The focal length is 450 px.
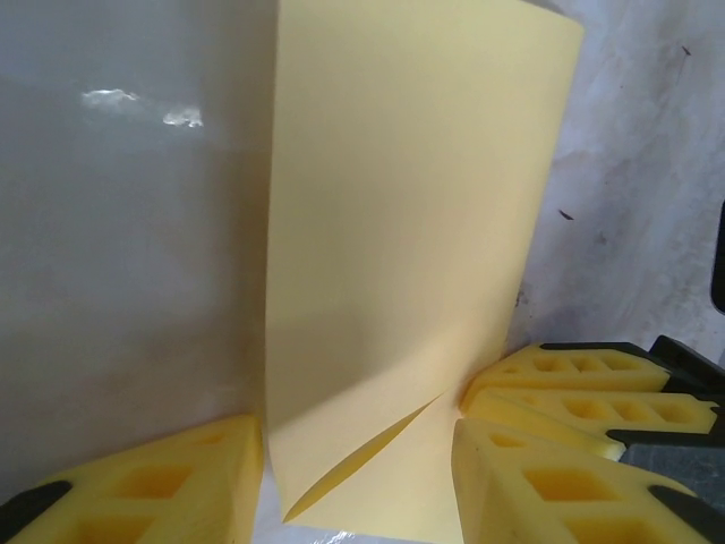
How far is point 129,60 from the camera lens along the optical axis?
0.06m

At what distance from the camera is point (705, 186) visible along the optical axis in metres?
0.24

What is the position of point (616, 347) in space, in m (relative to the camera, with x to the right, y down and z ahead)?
(0.087, 0.024, 0.146)

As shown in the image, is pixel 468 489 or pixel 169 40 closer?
pixel 169 40

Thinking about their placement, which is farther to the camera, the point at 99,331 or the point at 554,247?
the point at 554,247

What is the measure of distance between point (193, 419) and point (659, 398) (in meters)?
0.11

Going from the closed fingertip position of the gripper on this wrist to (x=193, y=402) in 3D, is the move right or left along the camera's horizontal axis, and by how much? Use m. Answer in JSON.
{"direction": "left", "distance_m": 0.031}

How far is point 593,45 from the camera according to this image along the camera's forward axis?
0.13m

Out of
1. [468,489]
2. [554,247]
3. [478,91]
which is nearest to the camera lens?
[468,489]

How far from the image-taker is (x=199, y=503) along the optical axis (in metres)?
0.06

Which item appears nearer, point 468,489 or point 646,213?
point 468,489

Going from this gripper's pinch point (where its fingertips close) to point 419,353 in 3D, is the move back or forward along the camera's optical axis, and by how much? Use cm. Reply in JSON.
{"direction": "forward", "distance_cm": 2.9}

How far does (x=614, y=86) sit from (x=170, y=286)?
5.81 inches

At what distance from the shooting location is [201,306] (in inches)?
3.07

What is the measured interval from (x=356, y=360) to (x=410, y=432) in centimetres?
3.9

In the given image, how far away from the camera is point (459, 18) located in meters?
0.09

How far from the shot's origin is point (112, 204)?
64 millimetres

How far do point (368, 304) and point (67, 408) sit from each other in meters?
0.06

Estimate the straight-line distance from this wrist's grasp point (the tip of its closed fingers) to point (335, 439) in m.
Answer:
0.02

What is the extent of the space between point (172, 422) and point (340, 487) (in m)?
0.05

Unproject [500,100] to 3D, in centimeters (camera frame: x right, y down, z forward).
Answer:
(3.6, -4.3, 10.9)

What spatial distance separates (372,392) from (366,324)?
0.067ft

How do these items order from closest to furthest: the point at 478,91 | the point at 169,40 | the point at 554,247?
1. the point at 169,40
2. the point at 478,91
3. the point at 554,247

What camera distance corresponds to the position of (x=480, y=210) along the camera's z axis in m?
0.12

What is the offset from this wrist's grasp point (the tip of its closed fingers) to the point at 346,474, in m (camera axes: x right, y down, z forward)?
(-0.003, 0.018, 0.022)

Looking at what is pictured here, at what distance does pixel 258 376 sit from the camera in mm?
91

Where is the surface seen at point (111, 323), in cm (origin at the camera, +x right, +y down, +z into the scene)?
(-3.8, 0.7, 6.9)
